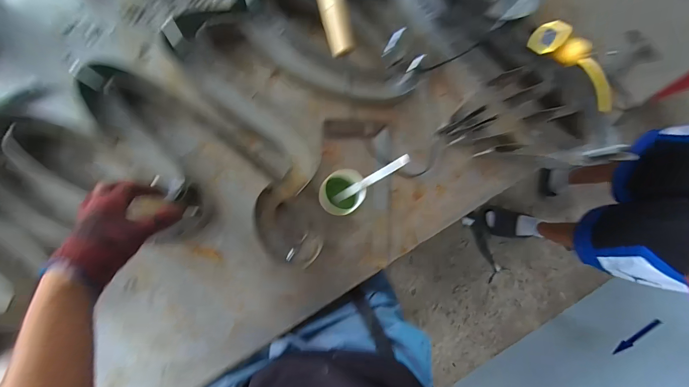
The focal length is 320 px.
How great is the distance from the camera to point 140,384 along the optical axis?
0.482 m

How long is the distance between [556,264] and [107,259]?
161.9 centimetres

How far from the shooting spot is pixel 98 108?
0.473 metres

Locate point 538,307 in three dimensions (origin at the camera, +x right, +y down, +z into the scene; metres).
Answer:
(0.837, 0.490, 1.397)

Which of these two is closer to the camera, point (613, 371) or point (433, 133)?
point (433, 133)

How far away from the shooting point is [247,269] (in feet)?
1.704

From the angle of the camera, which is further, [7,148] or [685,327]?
[685,327]

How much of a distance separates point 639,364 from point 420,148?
3.789 ft

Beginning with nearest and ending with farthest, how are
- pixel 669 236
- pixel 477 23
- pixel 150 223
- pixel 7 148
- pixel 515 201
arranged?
1. pixel 150 223
2. pixel 7 148
3. pixel 477 23
4. pixel 669 236
5. pixel 515 201

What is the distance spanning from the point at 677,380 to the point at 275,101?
137.0 cm

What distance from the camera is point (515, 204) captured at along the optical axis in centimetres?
149.3

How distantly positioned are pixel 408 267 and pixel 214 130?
3.252ft

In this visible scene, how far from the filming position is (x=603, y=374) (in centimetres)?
109.9

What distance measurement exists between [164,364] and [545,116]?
2.481ft

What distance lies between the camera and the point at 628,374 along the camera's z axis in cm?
105.9

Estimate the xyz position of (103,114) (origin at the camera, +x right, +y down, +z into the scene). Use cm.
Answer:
(-35.4, -11.6, 47.7)

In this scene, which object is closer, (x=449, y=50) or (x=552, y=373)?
(x=449, y=50)

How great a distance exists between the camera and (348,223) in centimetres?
55.1

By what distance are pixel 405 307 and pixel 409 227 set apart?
2.752ft

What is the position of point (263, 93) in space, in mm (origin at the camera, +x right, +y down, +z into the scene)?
(-137, -168, 544)

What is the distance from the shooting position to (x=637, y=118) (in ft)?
4.779

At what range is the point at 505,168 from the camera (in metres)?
0.595

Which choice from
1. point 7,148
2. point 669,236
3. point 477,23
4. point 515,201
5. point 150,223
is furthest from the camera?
point 515,201
